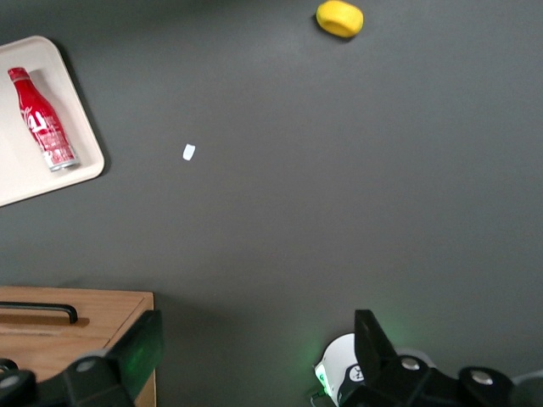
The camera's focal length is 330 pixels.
please estimate depth for the spot at pixel (267, 287)
Measure in cm.
Answer:
Approximately 72.2 centimetres.
Which one is closer up, the spot at pixel (433, 259) or the spot at pixel (286, 64)?
Answer:
It's the spot at pixel (286, 64).
Range to the spot at pixel (510, 305) in cm?
Answer:
The depth is 75.9 centimetres.
For this image, determine the depth of the spot at pixel (317, 117). Measure in cm.
Answer:
Looks like 64.9 centimetres.
From the camera, how far is the spot at pixel (449, 232) in cm?
Answer:
71.4 centimetres from the camera.
Distance of the spot at pixel (372, 122) from the lens in cm?
Answer:
65.6 centimetres.
Say how far the spot at pixel (317, 117) is from the spot at pixel (433, 259). Measure in cm.
Answer:
The distance is about 40.7 centimetres.
I'm wondering how far the spot at pixel (510, 305) is from the spot at pixel (372, 122). Measure in cm.
Answer:
Somewhere around 54.7 centimetres.
